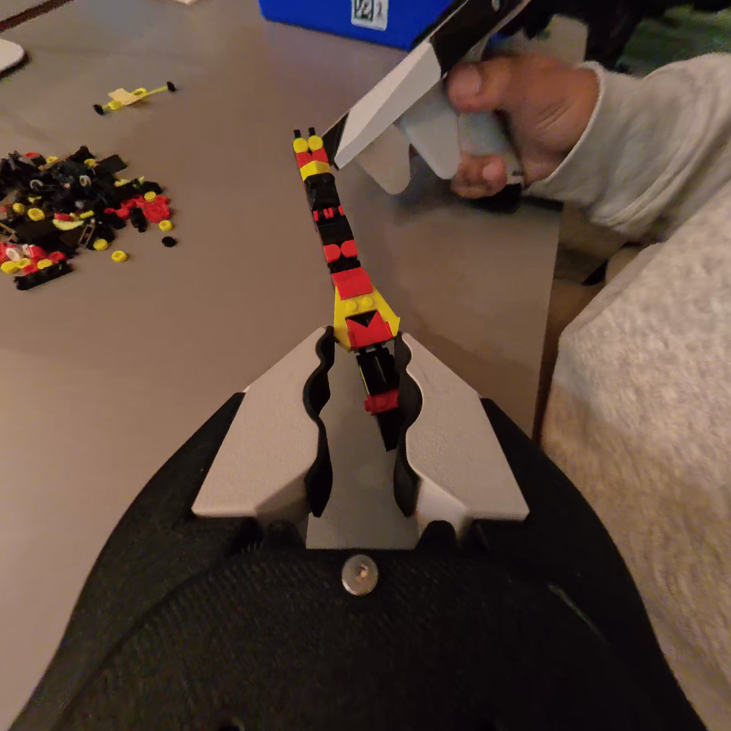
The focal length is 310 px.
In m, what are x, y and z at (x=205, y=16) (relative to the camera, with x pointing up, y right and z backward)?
(0.410, -0.188, -0.360)

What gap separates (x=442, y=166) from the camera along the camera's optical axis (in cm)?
17.5

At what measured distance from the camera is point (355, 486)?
156 mm

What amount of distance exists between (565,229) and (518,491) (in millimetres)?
291

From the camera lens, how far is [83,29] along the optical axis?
1.074ft

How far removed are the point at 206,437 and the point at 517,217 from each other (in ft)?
0.913

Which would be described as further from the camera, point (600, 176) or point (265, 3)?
point (265, 3)

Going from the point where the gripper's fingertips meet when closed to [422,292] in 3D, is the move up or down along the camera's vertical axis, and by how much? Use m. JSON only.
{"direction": "up", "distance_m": 0.036}

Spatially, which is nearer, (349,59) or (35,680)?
(35,680)

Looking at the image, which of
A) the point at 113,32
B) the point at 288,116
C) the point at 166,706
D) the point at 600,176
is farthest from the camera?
the point at 113,32

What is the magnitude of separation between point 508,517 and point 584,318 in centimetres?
15.3

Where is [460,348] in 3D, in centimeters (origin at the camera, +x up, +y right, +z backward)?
(1.1, 6.0, -19.6)

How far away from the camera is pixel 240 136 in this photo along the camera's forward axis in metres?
0.270

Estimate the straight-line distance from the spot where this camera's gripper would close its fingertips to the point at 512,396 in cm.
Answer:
9.9

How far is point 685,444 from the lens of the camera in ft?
0.410

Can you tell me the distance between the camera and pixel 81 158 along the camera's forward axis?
0.236m

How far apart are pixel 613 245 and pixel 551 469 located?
0.287 metres

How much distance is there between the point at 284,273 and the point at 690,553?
23.5cm

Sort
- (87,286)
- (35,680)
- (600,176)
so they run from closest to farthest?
(35,680)
(87,286)
(600,176)

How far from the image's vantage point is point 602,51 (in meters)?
1.552

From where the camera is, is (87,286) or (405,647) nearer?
(405,647)

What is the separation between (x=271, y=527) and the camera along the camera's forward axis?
0.061 metres

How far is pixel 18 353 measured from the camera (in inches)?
6.80

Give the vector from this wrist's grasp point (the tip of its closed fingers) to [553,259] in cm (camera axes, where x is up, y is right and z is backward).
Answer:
(6.7, 14.4, -8.2)

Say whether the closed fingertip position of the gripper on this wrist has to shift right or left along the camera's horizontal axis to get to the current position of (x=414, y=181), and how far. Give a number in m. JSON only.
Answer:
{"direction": "right", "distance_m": 0.042}

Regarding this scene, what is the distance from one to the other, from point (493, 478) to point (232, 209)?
9.96 inches

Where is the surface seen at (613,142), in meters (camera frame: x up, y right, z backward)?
(0.147, 0.164, -0.203)
